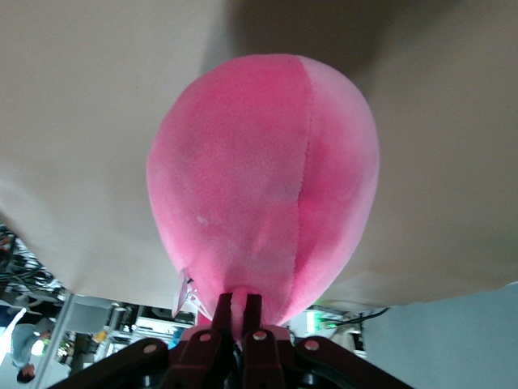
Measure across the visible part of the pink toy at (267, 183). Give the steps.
Physical size ≈ 19.5 cm
Opposite edges: (234, 59), (302, 310)
Apparent size = √((302 − 234)² + (310 − 59)²) = 260 px
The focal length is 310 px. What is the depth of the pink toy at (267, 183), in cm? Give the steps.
Distance = focal length × physical size ÷ apparent size = 310 × 19.5 ÷ 260 = 23.2 cm
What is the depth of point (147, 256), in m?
0.87
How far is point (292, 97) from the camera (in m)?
0.21
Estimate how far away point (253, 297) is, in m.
0.15
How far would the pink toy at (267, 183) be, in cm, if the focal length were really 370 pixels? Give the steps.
Distance = focal length × physical size ÷ apparent size = 370 × 19.5 ÷ 260 = 27.8 cm
